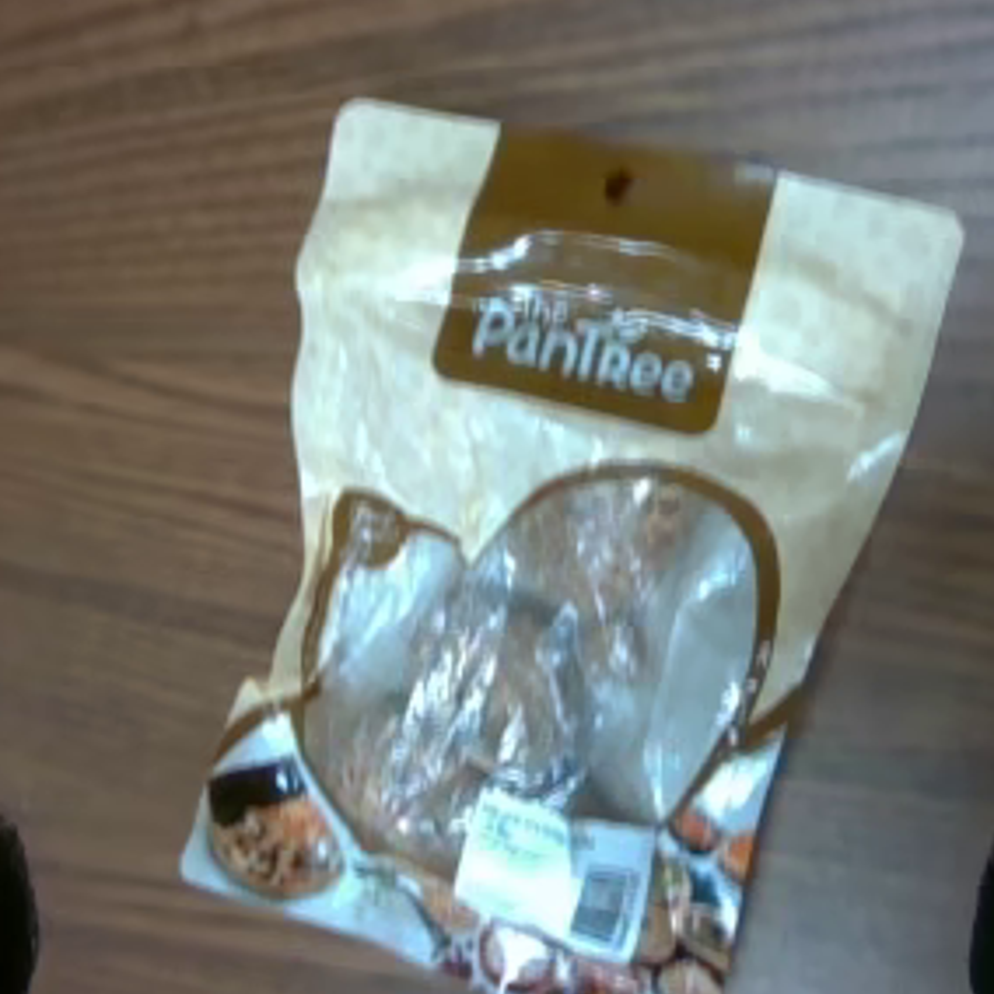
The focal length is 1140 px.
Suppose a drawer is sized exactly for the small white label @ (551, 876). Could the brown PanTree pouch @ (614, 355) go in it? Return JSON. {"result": "no"}
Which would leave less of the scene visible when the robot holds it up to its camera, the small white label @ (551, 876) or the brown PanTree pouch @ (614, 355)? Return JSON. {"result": "the brown PanTree pouch"}
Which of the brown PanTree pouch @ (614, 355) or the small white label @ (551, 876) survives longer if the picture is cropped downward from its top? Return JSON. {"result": "the small white label"}
